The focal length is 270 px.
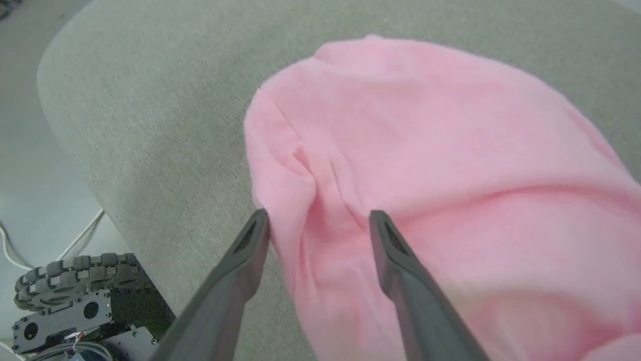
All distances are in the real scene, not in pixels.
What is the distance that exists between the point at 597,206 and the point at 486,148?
2.63 inches

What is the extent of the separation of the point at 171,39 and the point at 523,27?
0.292 metres

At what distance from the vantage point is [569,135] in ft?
0.494

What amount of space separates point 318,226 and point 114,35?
287mm

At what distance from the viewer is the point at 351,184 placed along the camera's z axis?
152mm

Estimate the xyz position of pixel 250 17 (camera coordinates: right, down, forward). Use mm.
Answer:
(-60, -139, 229)

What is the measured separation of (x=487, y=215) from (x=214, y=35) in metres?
0.247

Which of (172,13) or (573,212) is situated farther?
(172,13)

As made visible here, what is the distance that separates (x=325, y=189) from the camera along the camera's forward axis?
0.149 metres

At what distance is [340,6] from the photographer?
220 millimetres

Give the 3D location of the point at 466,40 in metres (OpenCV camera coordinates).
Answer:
(0.108, -0.103, 0.196)

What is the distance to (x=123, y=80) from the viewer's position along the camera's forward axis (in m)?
0.237

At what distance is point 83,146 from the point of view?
22.1 centimetres

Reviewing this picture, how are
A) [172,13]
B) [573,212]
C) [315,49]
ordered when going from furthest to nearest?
[172,13] → [315,49] → [573,212]

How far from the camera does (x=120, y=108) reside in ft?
0.749

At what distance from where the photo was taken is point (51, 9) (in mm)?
907

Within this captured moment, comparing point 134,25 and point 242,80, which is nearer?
point 242,80

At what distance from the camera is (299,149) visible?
155 millimetres

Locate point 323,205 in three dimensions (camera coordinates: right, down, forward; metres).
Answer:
(0.001, 0.014, 0.147)

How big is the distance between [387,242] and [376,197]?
0.205 feet

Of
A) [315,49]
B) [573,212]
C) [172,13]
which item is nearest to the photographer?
[573,212]

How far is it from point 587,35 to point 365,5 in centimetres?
17.2
